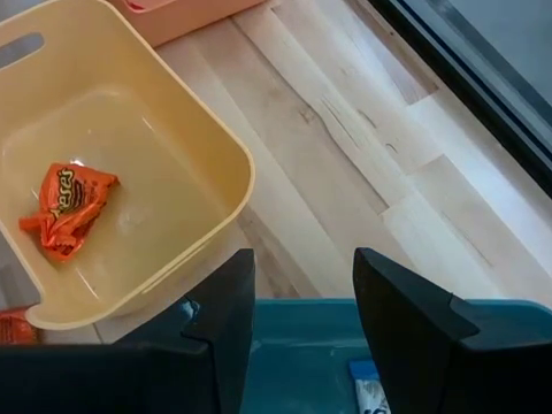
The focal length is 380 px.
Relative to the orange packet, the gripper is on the right.
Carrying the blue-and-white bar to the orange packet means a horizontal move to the left in the frame.
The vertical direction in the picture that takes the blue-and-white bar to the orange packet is up.
